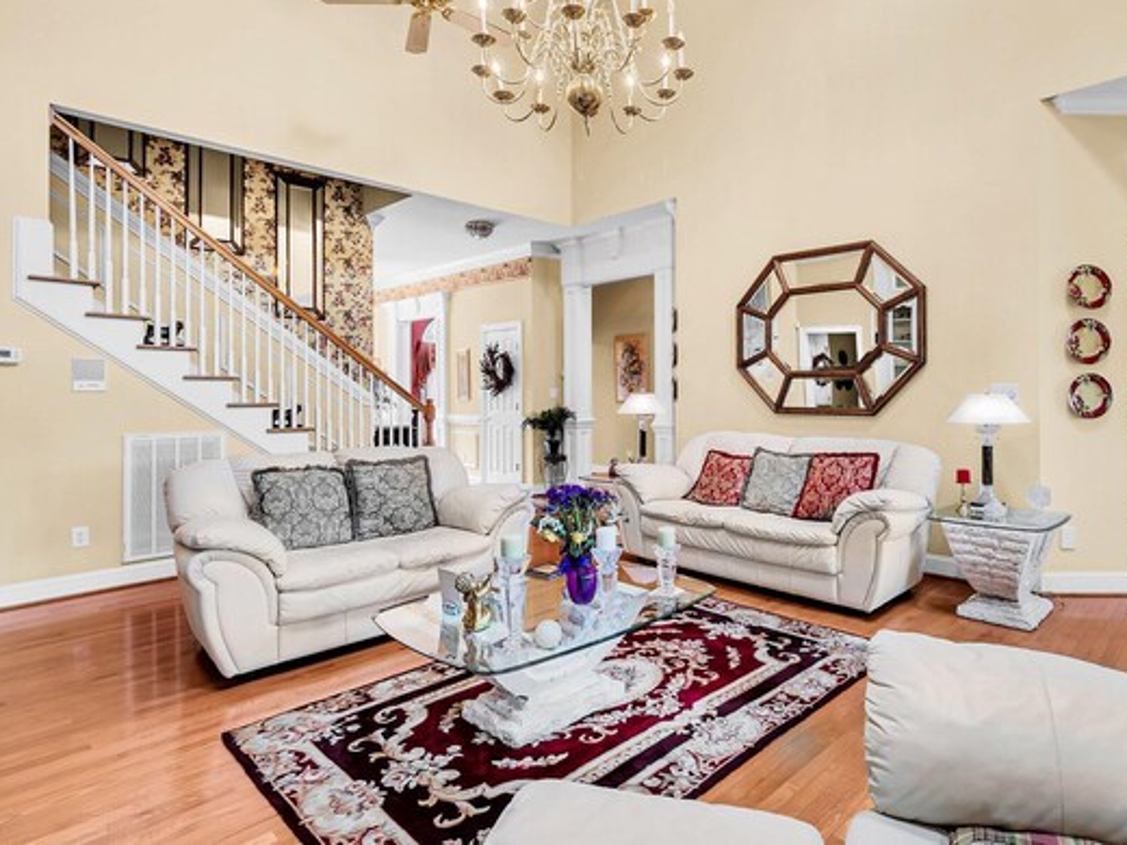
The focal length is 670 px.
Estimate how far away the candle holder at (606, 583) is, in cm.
261.6
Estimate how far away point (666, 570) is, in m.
2.758
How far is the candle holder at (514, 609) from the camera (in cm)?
241.4
